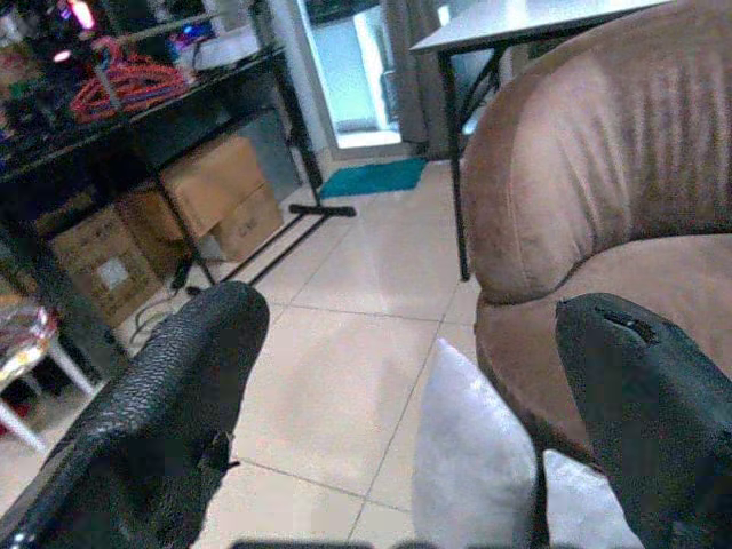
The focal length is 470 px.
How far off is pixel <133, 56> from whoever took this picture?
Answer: Roughly 1353 mm
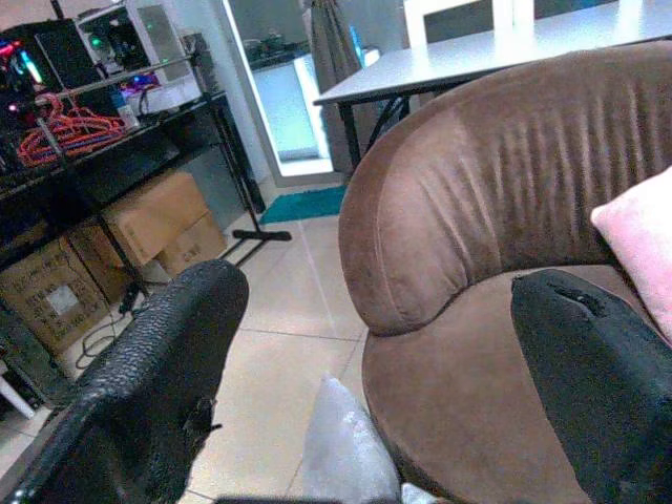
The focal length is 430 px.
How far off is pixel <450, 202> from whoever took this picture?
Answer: Roughly 817 mm
